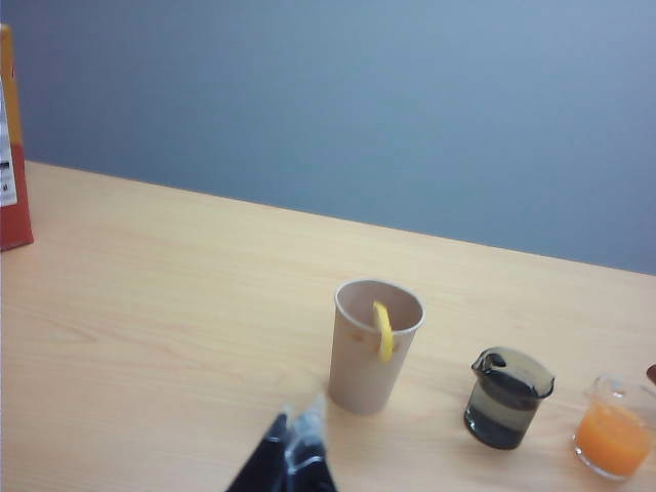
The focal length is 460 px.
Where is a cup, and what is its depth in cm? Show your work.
Pixel: (363, 379)
Endpoints: (336, 402), (390, 283)
Apparent size = sqrt((390 - 336)^2 + (402 - 283)^2) = 131 px
Physical size: about 11.0 cm
Depth = focal length * physical size / apparent size = 460 * 11.0 / 131 = 38.6 cm
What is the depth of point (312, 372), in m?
0.425
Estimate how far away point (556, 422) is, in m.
0.420
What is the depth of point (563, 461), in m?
0.380
